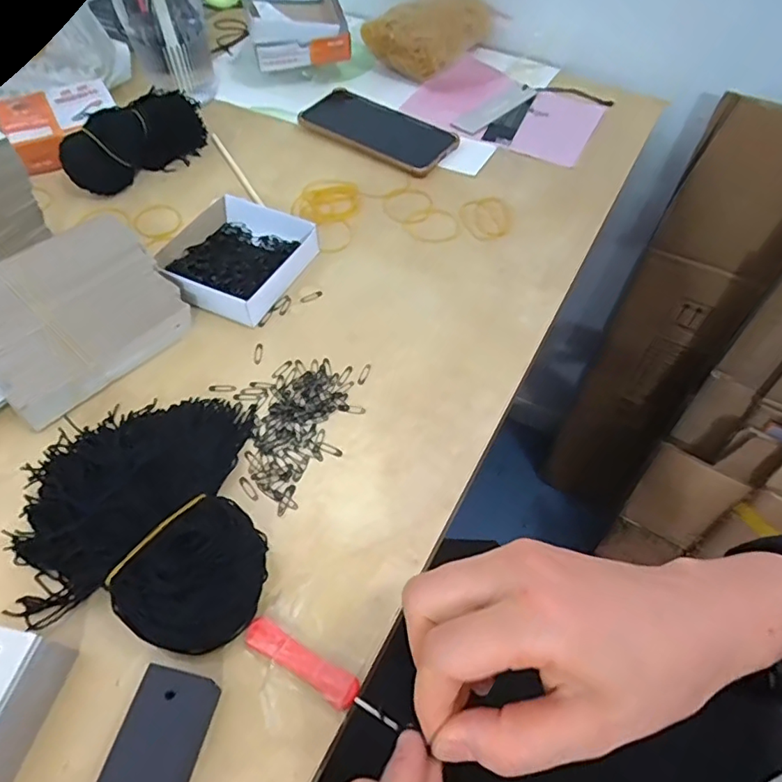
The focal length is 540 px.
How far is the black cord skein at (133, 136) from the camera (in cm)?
54.1
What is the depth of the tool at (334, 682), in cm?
27.4
